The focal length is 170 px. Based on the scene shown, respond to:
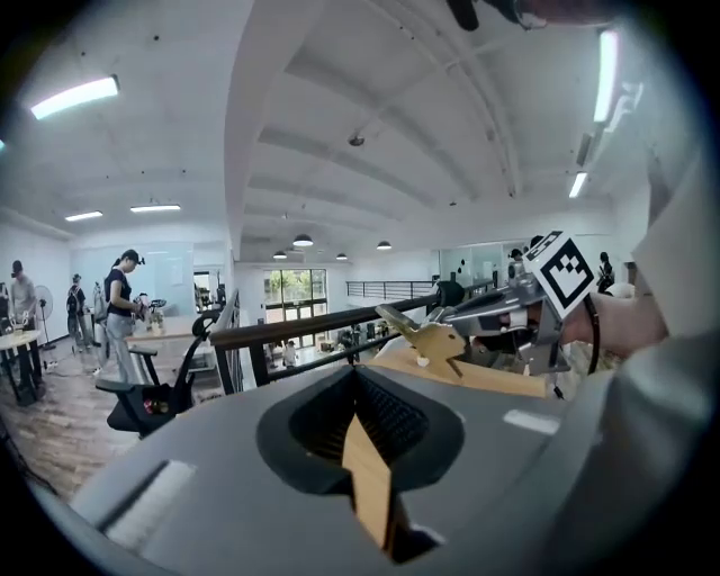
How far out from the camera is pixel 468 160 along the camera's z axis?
271.5 cm

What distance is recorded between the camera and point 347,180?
3.803m

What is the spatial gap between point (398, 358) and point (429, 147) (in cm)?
362.3

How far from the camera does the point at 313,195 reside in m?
4.157

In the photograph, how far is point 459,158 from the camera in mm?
2715

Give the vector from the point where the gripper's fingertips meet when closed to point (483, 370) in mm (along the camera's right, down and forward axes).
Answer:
(597, 354, 530)

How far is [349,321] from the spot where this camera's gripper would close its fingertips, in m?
0.807

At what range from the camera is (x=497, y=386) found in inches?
19.87

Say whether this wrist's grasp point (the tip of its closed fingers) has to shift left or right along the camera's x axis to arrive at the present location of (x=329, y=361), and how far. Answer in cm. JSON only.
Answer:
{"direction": "left", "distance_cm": 14.6}

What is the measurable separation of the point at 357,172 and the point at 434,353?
421.2 cm

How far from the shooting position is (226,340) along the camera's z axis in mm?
548

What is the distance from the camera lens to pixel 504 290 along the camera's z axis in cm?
19.2

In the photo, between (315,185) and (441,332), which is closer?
(441,332)

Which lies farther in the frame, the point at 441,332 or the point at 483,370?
the point at 483,370

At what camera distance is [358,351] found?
38.39 inches

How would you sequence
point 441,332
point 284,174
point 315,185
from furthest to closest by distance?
point 315,185
point 284,174
point 441,332

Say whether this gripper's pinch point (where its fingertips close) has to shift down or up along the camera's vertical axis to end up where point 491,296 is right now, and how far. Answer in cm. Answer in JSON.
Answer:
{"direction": "up", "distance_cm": 3.7}

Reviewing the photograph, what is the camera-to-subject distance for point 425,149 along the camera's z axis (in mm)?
2553

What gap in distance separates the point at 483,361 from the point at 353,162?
4049 millimetres

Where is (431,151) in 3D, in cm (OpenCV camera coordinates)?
(148.1, -259.3, 262.8)

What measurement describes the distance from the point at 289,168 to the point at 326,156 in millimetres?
870

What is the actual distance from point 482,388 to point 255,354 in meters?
0.938

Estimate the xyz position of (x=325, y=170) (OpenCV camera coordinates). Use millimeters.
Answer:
(-657, -2568, 3363)

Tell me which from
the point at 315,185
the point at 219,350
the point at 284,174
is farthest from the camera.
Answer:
the point at 315,185

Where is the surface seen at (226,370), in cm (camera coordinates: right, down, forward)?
(-52.4, 35.2, 55.2)

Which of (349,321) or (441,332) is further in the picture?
(349,321)

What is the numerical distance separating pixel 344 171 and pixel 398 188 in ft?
5.081
